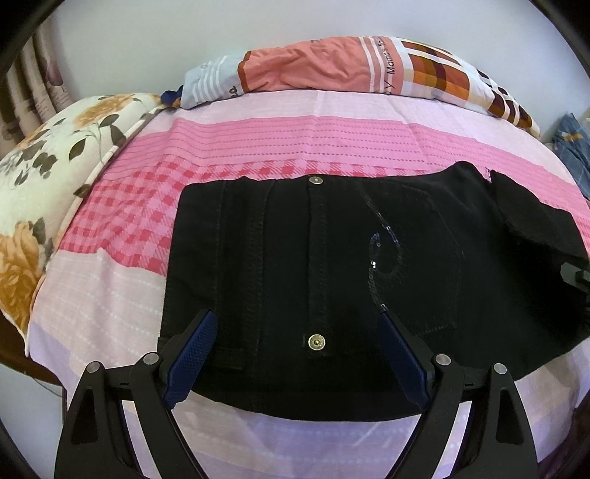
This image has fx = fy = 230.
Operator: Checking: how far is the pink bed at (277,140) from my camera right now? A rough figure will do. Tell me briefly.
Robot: Approximately 28 cm.
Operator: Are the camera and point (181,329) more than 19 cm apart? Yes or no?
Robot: No
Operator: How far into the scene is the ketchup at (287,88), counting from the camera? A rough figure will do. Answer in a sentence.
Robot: No ketchup in view, so I can't say.
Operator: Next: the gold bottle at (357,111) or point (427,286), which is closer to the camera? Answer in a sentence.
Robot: I don't see the gold bottle anywhere in the frame.
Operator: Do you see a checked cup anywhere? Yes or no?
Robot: No
